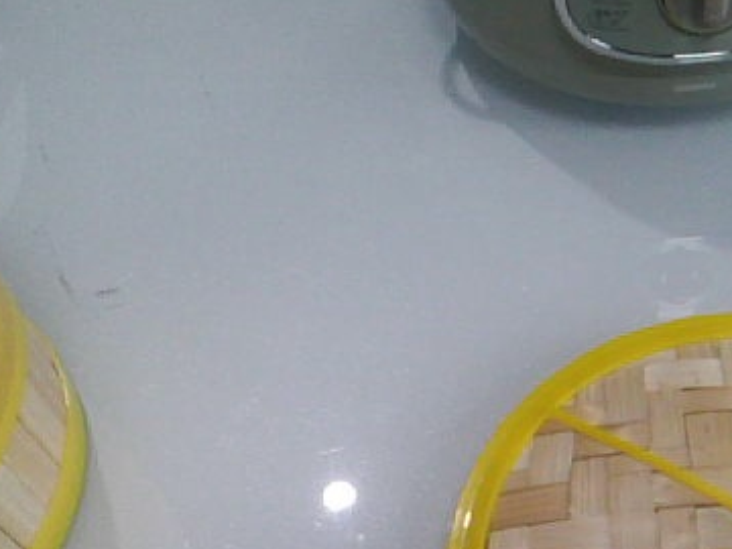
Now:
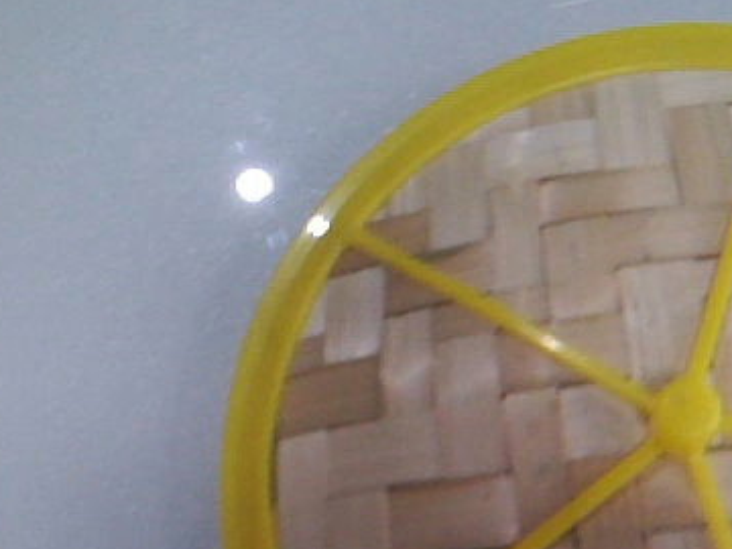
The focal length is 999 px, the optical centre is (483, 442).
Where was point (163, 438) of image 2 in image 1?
[396, 537]
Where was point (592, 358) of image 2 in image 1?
[719, 490]
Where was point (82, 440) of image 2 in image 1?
[337, 533]
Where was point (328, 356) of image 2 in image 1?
[530, 482]
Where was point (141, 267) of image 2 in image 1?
[394, 428]
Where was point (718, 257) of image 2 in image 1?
out of view
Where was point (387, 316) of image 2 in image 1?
[574, 460]
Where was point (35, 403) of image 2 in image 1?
[308, 506]
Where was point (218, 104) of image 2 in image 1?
[458, 337]
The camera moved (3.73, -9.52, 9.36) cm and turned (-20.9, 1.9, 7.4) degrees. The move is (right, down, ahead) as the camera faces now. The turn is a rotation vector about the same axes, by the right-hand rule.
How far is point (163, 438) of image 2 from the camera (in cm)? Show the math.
Same point in image 1: (396, 537)
Lens distortion: small
Corrected for the turn = (396, 537) rotated by (20.9, -1.9, -7.4) degrees = (348, 180)
Disparity in y = 180 - 438 = -258 px
Pixels from centre = 180 - 442 = -262 px
Depth = (focal length * move down - pixels from centre * move ahead) / disparity = (999 * (-9.52) - (-262) * 9.36) / (-258) = (-9510.48 - (-2452.32)) / (-258) = -7058.16 / (-258) = 27.4 cm
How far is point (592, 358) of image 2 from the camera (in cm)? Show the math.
Same point in image 1: (719, 490)
Lens distortion: small
Corrected for the turn = (719, 490) rotated by (20.9, -1.9, -7.4) degrees = (676, 85)
Disparity in y = 85 - 358 = -273 px
Pixels from centre = 85 - 442 = -357 px
Depth = (focal length * move down - pixels from centre * move ahead) / disparity = (999 * (-9.52) - (-357) * 9.36) / (-273) = (-9510.48 - (-3341.52)) / (-273) = -6168.96 / (-273) = 22.6 cm
